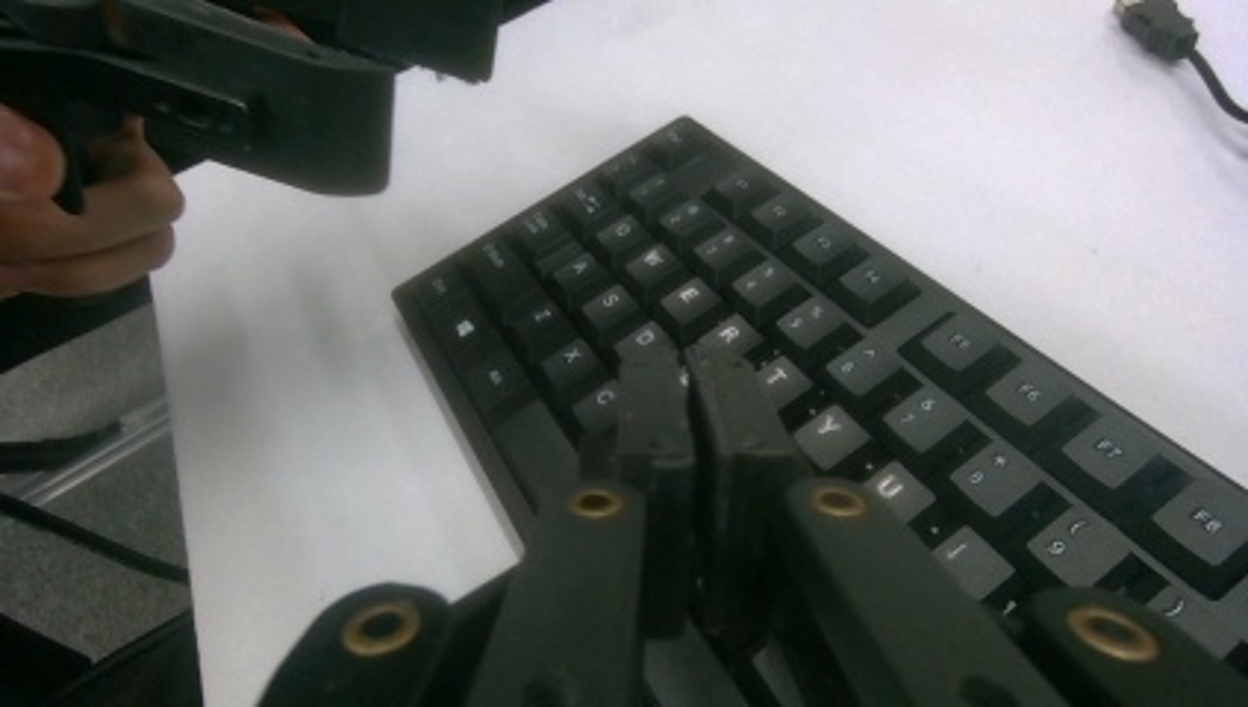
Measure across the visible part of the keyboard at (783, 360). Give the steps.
True size ≈ 21.3 cm
Endpoints: (399, 287), (1162, 433)
Size in the image = sqrt((1162 - 399)^2 + (433 - 287)^2) = 777 px
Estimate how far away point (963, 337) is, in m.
0.156
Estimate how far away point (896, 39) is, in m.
0.277
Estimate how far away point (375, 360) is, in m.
0.223
